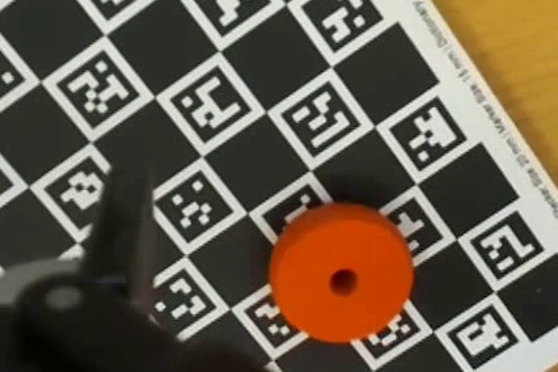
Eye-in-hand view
Question: So how far away from us is the checked board in this picture?
Answer: 231 millimeters

Question: Hey, how wide's the orange disc?
Answer: 37 millimeters

Question: How much distance lies between the orange disc at [342, 252] and the checked board at [5, 22], point to point?
Answer: 101 millimeters

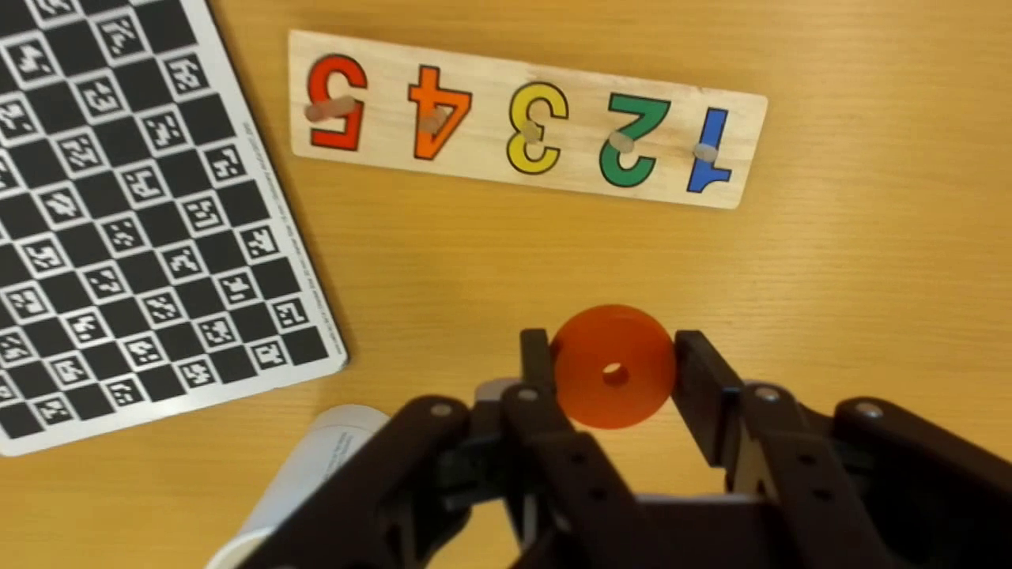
Question: So how far away from us is the orange circle in this picture?
Answer: 158 millimeters

Question: Hey, how wide's the numbered peg board at [481, 103]?
Answer: 53 millimeters

Question: How much distance lies between the numbered peg board at [481, 103] and the chequered board at [143, 236], point to point?
Answer: 176 millimeters

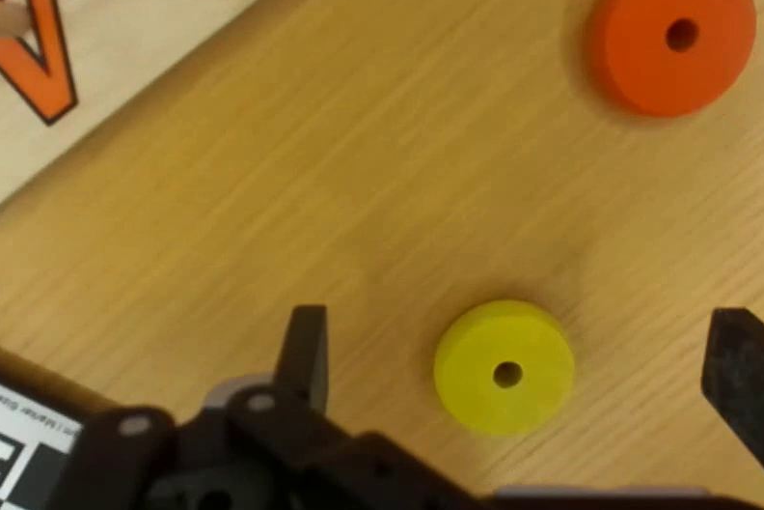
Question: So how far away from us is the yellow circle at [504, 405] in this picture?
Answer: 185 millimeters

Question: Hey, how wide's the yellow circle at [504, 405]?
Answer: 36 millimeters

Question: How much distance lies between the numbered peg board at [94, 27] and the yellow circle at [504, 405], point to point?
Answer: 133 millimeters

